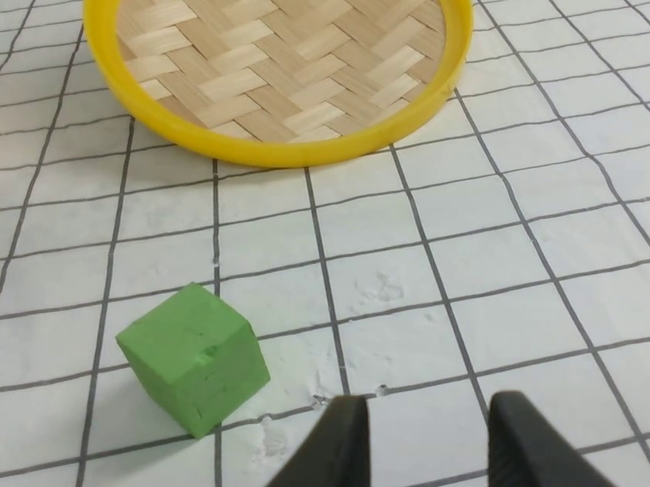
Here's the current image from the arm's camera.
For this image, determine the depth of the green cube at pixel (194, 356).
0.23 m
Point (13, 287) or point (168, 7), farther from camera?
point (168, 7)
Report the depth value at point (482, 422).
0.24 m
